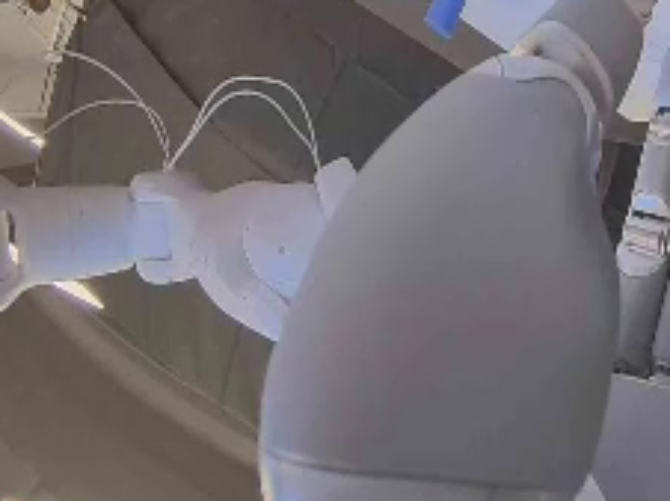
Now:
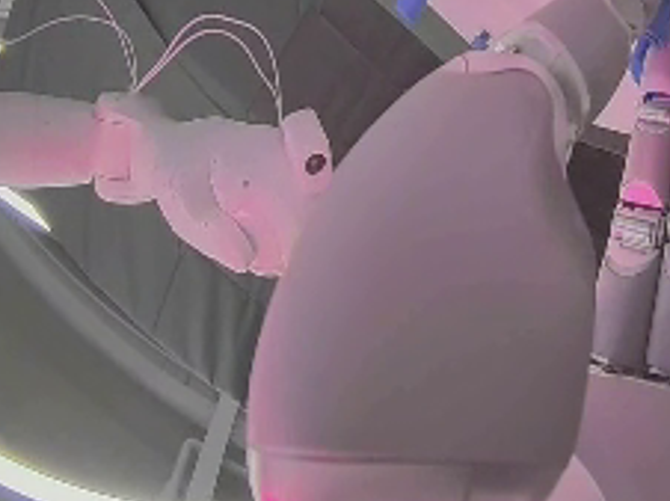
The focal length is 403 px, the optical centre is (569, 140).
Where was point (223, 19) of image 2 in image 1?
[251, 79]
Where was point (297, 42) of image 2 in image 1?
[337, 95]
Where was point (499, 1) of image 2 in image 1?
out of view
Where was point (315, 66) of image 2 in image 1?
[357, 116]
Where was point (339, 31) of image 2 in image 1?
[377, 76]
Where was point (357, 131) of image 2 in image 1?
hidden
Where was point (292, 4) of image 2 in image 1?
[326, 58]
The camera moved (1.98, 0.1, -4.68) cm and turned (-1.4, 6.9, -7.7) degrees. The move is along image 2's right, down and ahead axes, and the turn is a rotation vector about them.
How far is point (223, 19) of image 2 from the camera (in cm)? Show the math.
Match in image 1: (251, 79)
Lens distortion: too large to triangulate
Estimated depth ≈ 87.6 cm
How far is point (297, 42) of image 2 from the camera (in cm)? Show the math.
Match in image 1: (337, 95)
Lens distortion: too large to triangulate
Estimated depth ≈ 101.6 cm
